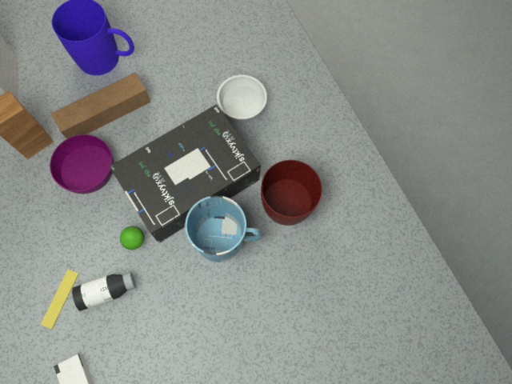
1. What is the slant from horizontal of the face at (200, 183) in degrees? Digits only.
0
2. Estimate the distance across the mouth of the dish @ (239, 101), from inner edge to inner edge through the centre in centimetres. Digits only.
9.1
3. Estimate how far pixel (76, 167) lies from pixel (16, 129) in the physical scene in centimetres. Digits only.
12.5
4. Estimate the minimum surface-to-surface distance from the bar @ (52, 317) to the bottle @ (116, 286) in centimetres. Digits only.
1.5
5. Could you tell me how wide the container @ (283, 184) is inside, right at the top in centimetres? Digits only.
10.3
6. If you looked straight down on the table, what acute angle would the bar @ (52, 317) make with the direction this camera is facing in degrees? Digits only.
16
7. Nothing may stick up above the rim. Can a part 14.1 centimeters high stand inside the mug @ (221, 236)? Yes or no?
no
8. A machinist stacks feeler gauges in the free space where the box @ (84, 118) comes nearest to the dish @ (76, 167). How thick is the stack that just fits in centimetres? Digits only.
1.2
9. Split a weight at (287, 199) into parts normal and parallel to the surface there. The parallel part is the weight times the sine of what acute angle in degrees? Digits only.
0
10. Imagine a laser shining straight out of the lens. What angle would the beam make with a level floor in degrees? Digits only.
71
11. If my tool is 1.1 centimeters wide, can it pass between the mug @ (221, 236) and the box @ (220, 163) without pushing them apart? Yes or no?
no
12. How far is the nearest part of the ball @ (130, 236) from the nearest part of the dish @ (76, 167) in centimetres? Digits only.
9.6
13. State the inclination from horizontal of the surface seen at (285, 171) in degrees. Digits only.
84
